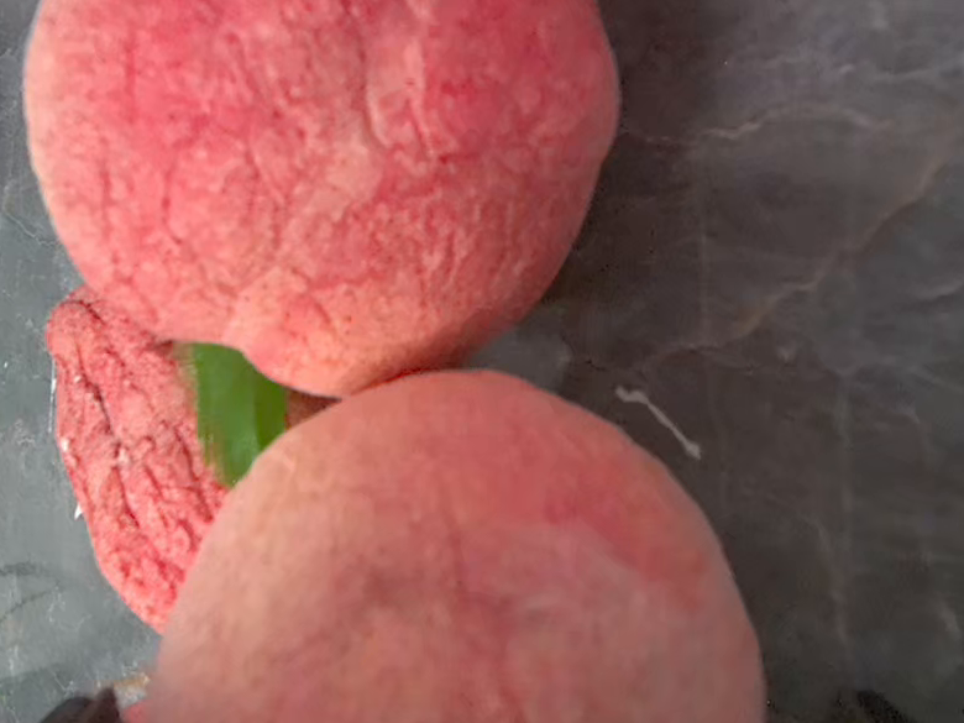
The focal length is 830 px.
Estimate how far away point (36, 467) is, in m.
0.31
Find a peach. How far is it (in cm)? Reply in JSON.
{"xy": [462, 669], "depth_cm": 6.8}
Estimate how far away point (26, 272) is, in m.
0.33
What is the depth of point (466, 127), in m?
0.09
